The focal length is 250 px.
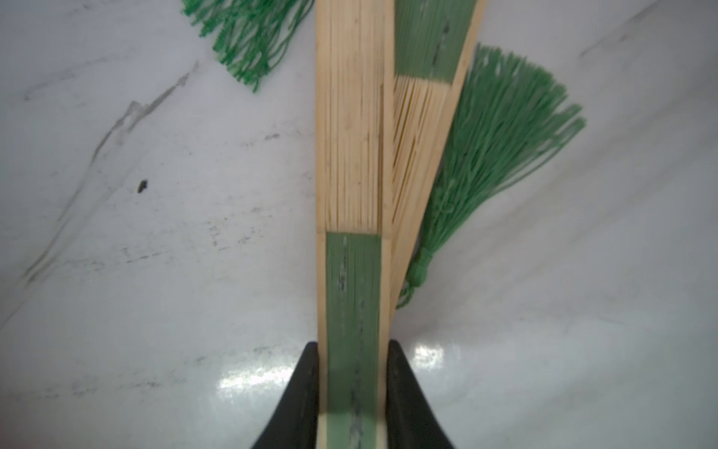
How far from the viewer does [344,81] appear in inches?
3.01

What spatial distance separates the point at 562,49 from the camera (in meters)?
0.084

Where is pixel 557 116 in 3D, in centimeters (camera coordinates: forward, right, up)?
(8.6, 7.1, 3.2)

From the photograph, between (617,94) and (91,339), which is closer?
(617,94)

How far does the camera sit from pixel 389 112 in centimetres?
7.5

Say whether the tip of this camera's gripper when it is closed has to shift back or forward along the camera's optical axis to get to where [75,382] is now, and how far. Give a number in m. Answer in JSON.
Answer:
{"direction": "forward", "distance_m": 0.020}

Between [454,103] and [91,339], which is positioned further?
[91,339]

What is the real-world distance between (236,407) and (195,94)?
0.402 ft

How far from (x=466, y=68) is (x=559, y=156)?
0.150 feet

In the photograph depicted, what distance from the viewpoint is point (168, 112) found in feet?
0.317

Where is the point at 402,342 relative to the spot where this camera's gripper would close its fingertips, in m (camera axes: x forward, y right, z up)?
(0.007, 0.020, 0.003)

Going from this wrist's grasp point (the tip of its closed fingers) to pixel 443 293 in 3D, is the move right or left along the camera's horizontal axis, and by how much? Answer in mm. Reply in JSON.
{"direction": "right", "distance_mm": 35}

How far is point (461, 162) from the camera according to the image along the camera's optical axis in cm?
8.7

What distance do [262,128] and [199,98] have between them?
26mm

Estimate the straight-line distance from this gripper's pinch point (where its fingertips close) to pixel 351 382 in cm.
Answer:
1.6

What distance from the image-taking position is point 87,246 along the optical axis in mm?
106

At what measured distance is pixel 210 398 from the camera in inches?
4.37

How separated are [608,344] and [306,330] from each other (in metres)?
0.117

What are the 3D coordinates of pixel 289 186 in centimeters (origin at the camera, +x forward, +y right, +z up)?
(9.7, -2.4, 1.0)

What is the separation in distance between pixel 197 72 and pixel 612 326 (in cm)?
18.0

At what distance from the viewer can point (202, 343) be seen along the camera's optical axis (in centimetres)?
10.8

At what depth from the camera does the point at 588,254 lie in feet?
0.302

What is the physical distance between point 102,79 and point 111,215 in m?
0.049

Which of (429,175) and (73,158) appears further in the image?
(73,158)

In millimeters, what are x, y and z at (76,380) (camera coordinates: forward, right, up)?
(115, -126, -71)
